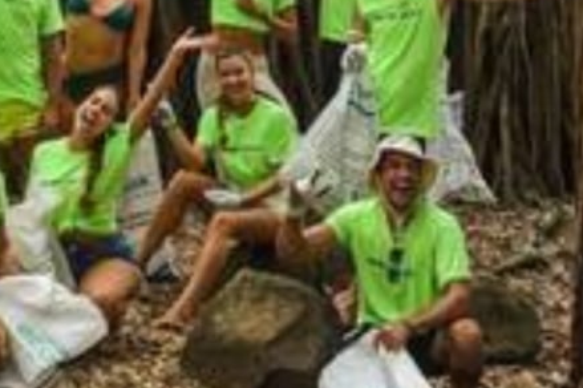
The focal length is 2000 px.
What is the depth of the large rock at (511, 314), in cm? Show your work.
Edge pixels: (501, 279), (501, 364)
Physical size ~ 27.8 cm
Apparent size = 364 - 279 = 85 px
Distance = focal length * physical size / apparent size = 2000 * 27.8 / 85 = 654.1 cm
